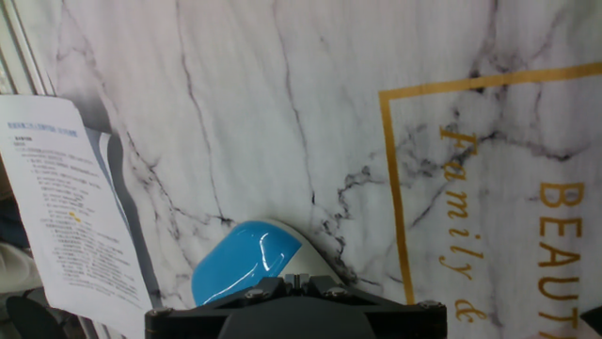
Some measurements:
**Question:** If I'm looking through this camera, how far away is the surface at (x=427, y=285) (metres)? Just the number.
**Answer:** 0.268

**Question:** quick q: the surface at (x=37, y=225) under 0.7 metres from the cam?
**Answer:** yep

**Question:** Estimate the camera's range to the surface at (x=47, y=70). (Unit: metres) Just the number.
**Answer:** 0.399

**Question:** How far would I have to move to get from the surface at (x=37, y=225) to the surface at (x=427, y=285) in a straight line (metres)? Just the number.
**Answer:** 0.485

**Question:** Give an estimate of the distance between the surface at (x=521, y=180) and the surface at (x=222, y=239). (Unit: metres) Just the number.
**Answer:** 0.239

**Question:** How far does the surface at (x=521, y=180) lie from the point of view of this shot (metres)? Just the number.
**Answer:** 0.213

**Question:** hey which is further back, the surface at (x=222, y=239) or the surface at (x=263, y=75)
**Answer:** surface at (x=222, y=239)

